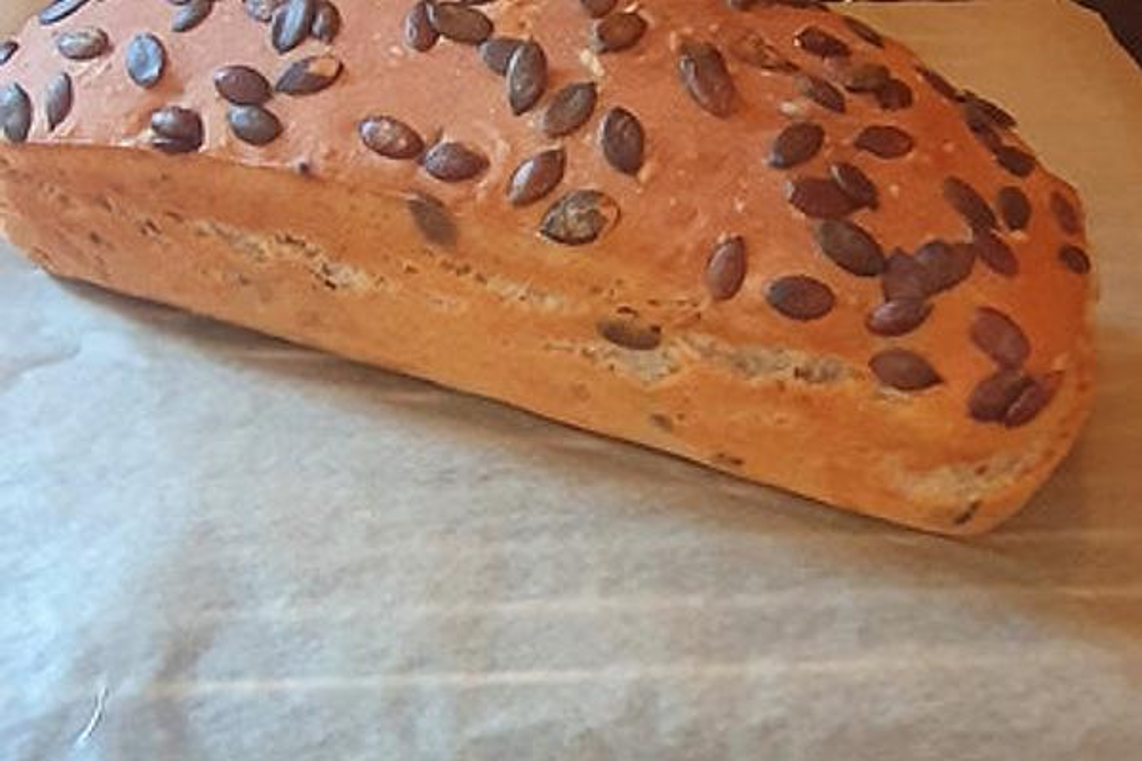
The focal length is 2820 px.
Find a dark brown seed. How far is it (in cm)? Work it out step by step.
Pixel: (579, 217)
Opposite edges: (539, 231), (617, 206)
Span in pixels = √((617 − 539)² + (231 − 206)²) = 82 px
Actual span ≈ 1.2 cm
Depth = focal length × actual span ÷ span in pixels = 2820 × 1.2 ÷ 82 = 41.3 cm
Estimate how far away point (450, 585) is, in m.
0.430
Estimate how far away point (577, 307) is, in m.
0.439
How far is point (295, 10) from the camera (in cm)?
45.7
